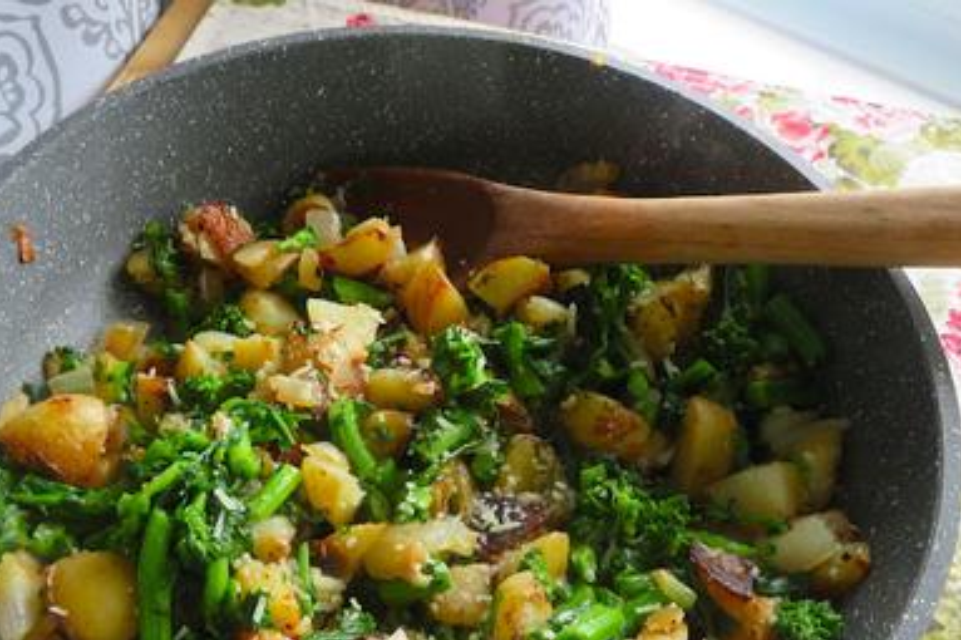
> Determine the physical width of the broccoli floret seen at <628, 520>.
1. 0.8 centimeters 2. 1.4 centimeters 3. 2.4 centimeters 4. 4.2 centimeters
3. 2.4 centimeters
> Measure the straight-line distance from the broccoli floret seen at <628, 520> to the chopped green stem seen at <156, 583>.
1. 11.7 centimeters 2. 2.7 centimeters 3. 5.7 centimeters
1. 11.7 centimeters
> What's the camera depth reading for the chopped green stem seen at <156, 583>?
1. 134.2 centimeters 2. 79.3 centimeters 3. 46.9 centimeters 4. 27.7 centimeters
3. 46.9 centimeters
